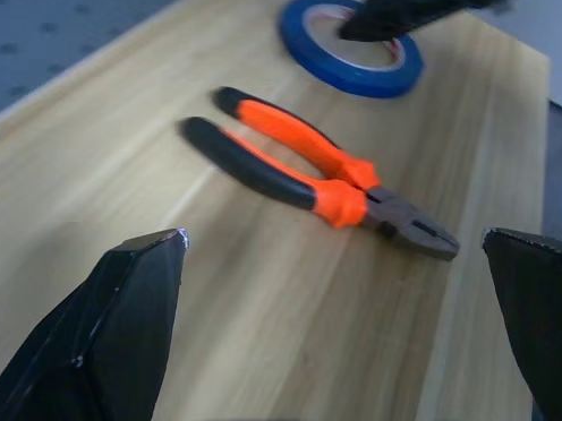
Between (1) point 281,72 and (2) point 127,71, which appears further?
(1) point 281,72

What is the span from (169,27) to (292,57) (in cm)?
8.3

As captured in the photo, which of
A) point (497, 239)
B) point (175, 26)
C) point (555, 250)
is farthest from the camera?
point (175, 26)

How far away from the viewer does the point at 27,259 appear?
0.601ft

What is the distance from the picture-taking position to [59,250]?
0.189 m

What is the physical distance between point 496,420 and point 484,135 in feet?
0.644

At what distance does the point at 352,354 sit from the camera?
0.637 feet

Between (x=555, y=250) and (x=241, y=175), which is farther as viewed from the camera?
(x=241, y=175)

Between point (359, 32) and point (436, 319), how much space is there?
0.187m

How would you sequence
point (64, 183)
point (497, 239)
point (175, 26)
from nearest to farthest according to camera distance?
point (497, 239) < point (64, 183) < point (175, 26)

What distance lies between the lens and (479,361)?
206mm

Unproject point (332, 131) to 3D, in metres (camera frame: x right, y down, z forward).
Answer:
(0.032, -0.048, 0.271)

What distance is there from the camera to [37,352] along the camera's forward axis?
0.063 meters

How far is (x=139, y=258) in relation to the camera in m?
0.078

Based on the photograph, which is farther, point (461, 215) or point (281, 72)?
point (281, 72)

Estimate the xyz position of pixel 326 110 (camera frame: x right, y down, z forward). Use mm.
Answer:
(29, -64, 282)

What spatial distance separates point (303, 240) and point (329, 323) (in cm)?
4.3

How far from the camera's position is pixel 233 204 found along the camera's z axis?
22.4cm

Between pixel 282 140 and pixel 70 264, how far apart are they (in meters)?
0.126

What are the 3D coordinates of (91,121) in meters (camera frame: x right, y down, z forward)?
(-0.097, -0.045, 0.231)

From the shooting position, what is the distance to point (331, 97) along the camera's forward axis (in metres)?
0.290

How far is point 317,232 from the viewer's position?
226 millimetres

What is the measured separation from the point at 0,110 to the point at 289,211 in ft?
0.475
